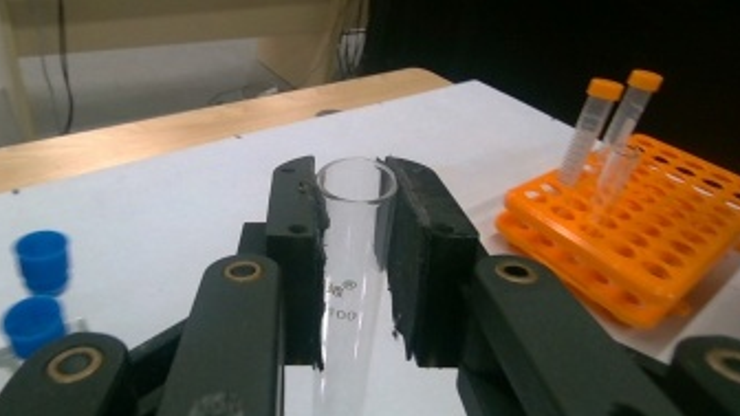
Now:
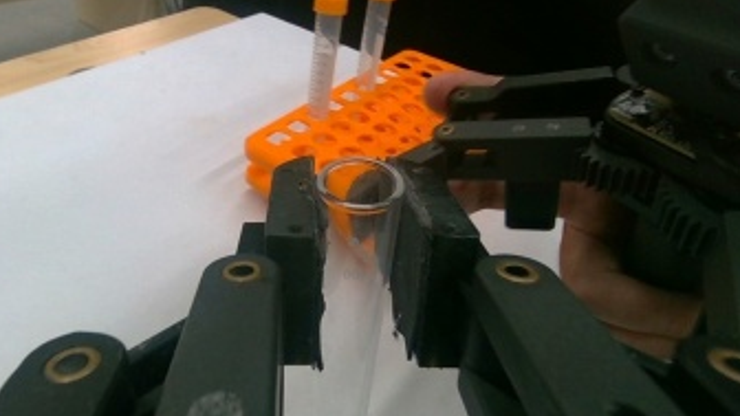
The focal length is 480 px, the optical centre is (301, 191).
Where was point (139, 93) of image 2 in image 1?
[385, 138]
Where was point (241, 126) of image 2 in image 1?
[480, 178]
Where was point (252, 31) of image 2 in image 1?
[469, 96]
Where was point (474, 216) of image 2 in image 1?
[714, 301]
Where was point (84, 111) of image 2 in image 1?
[344, 146]
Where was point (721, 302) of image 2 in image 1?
out of view
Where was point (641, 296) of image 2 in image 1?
out of view
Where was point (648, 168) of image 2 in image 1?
out of view
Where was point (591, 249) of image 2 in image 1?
out of view
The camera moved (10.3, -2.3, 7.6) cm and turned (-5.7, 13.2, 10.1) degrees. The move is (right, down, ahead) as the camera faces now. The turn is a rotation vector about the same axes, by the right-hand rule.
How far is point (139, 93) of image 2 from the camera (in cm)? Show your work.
In image 1: (385, 138)
Lens distortion: small
Corrected for the turn = (385, 138) rotated by (5.7, -13.2, -10.1) degrees = (260, 86)
Shift in x = 260 - 139 = 121 px
Pixels from centre = 260 - 301 = -41 px
Depth = (focal length · move right - pixels from centre · move ahead) / shift = (480 · 10.3 - (-41) · 7.6) / 121 = (4944 - (-311.6)) / 121 = 5255.6 / 121 = 43.4 cm
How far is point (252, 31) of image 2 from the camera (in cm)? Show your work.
In image 1: (469, 96)
Lens distortion: small
Corrected for the turn = (469, 96) rotated by (5.7, -13.2, -10.1) degrees = (333, 33)
Shift in x = 333 - 252 = 81 px
Pixels from centre = 333 - 301 = 32 px
Depth = (focal length · move right - pixels from centre · move ahead) / shift = (480 · 10.3 - 32 · 7.6) / 81 = (4944 - 243.2) / 81 = 4700.8 / 81 = 58.0 cm
